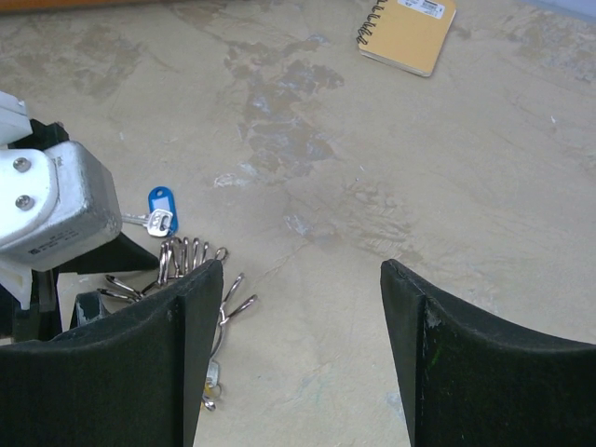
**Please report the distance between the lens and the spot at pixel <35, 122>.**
0.154 metres

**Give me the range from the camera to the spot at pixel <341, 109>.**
0.368 metres

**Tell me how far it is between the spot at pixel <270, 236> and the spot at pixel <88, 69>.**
0.263 metres

